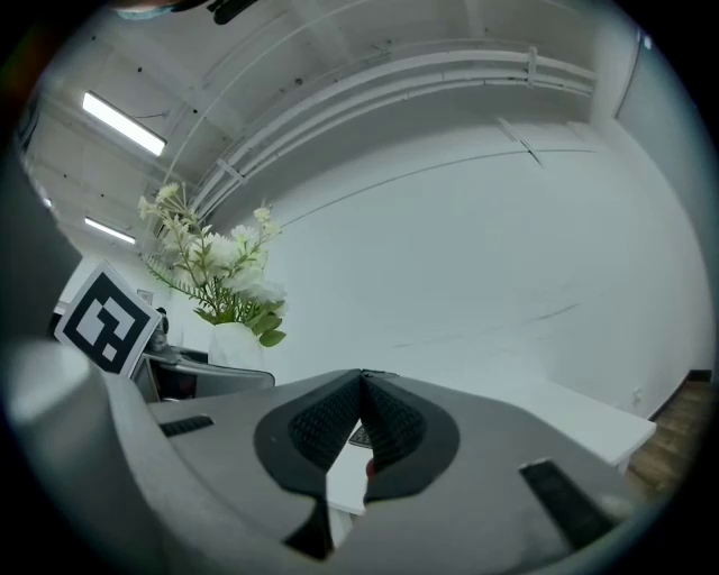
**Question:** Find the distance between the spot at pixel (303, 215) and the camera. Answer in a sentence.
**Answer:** It's 1.54 m away.

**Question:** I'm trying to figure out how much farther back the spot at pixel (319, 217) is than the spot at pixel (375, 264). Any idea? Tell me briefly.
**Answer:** Around 0.34 m deeper.

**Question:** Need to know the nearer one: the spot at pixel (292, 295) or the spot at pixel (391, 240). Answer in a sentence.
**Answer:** It looks like the spot at pixel (391, 240) is nearer.

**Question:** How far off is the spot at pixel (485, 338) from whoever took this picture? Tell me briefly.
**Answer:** Looks like 0.74 m.

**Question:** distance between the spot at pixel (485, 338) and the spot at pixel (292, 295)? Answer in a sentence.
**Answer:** The distance is about 1.35 m.

